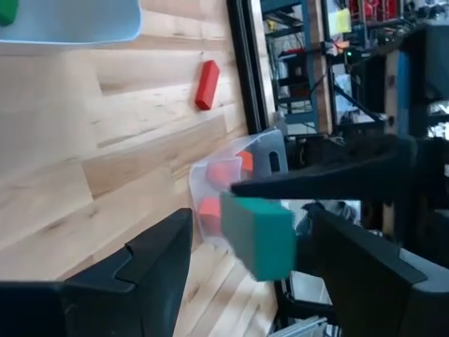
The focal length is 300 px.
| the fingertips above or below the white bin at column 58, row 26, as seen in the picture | below |
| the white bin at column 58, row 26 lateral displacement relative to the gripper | left by 152 millimetres |
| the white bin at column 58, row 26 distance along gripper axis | 175 millimetres |
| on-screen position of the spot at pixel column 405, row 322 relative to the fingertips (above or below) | below |
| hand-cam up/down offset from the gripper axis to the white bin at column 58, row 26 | up by 83 millimetres |
